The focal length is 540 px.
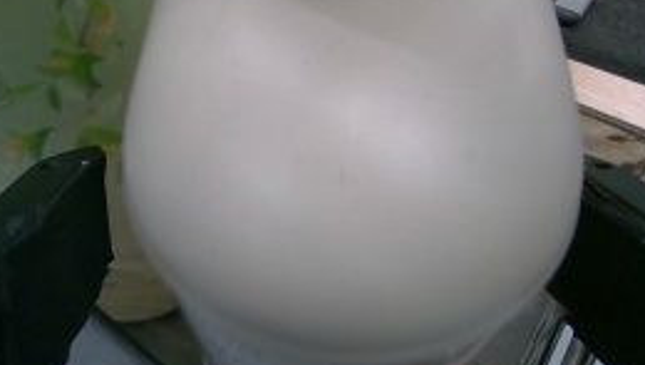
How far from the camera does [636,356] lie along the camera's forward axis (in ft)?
0.260

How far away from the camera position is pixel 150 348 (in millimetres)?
215

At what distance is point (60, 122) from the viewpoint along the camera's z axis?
11.9cm

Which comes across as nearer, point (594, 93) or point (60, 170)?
point (60, 170)

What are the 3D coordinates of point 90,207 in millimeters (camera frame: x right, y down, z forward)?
(-37, 4, 84)

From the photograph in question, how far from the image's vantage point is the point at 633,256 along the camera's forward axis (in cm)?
7.8

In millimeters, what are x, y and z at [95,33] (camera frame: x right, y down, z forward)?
(-48, -31, 108)

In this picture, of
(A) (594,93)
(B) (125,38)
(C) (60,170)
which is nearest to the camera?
(C) (60,170)

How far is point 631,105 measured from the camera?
1.059ft

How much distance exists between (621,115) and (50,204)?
0.323 m

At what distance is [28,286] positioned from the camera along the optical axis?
66 mm

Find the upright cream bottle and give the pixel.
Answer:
[353, 155]

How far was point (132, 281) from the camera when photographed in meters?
0.187

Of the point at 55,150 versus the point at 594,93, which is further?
the point at 594,93

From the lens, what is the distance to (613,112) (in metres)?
0.320

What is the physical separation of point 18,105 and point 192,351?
0.136m

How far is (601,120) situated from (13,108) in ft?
0.608
